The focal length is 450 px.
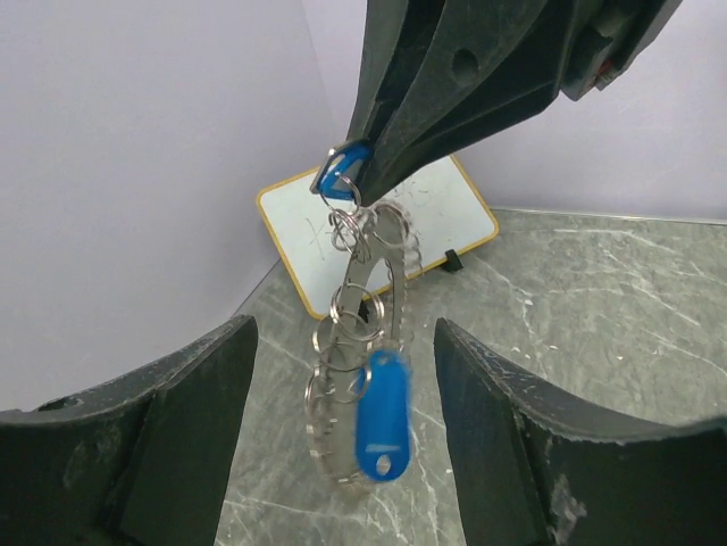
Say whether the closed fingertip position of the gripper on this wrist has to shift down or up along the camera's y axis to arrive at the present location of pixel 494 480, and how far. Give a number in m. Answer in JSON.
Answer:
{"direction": "down", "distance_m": 0.019}

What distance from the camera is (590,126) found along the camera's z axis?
0.635 metres

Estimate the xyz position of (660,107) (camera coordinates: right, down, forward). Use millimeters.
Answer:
(395, -223, 582)

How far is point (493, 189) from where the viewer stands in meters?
0.770

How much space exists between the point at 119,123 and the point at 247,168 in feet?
0.675

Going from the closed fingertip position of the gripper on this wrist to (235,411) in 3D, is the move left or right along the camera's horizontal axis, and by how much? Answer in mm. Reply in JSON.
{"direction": "left", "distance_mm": 38}

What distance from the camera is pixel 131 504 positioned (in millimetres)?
72

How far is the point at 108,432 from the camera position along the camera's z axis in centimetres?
6.6

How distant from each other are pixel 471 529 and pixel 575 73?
127 mm

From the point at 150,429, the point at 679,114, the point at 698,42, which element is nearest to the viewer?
the point at 150,429

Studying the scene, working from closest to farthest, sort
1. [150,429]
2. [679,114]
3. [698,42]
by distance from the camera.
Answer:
[150,429]
[698,42]
[679,114]

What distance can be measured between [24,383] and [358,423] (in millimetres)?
442

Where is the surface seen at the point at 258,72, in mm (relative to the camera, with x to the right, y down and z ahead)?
(-155, -303, 659)

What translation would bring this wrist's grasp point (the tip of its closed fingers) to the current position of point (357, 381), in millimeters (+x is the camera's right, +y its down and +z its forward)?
(-3, 22, 22)

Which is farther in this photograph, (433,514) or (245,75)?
(245,75)

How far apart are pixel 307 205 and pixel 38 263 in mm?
327

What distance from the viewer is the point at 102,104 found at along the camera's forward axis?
47.4cm

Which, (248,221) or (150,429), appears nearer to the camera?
(150,429)

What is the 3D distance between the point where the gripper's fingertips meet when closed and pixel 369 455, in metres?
0.050

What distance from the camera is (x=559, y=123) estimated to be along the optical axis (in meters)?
0.651

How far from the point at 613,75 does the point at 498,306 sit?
17.86 inches

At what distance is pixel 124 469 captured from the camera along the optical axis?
0.070m

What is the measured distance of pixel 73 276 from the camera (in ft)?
1.556

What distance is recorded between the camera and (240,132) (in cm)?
65.0

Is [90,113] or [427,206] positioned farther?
[427,206]

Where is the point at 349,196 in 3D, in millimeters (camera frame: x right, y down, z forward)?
(-5, -29, 165)

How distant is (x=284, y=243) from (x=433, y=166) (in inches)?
9.91
